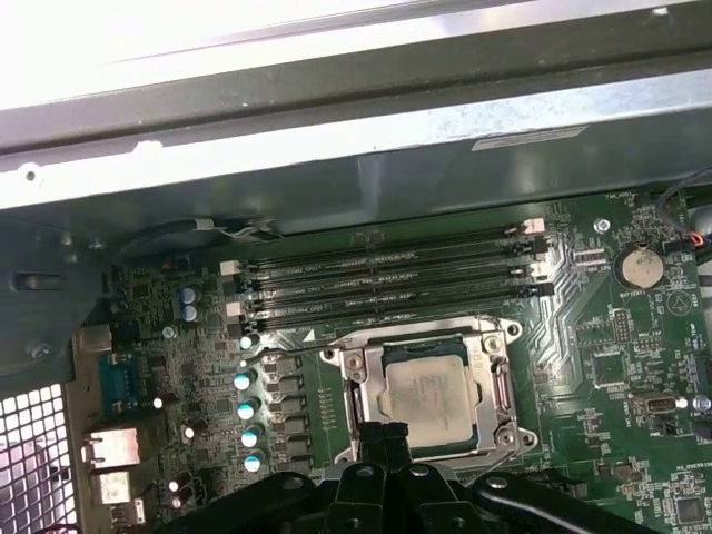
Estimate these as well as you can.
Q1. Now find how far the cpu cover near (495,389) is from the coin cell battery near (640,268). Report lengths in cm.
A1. roughly 9.3 cm

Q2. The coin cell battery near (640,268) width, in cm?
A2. roughly 2.1 cm

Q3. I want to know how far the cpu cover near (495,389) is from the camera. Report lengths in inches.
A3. roughly 8.5 in

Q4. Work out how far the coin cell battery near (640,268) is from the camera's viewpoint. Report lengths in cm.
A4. roughly 21.5 cm

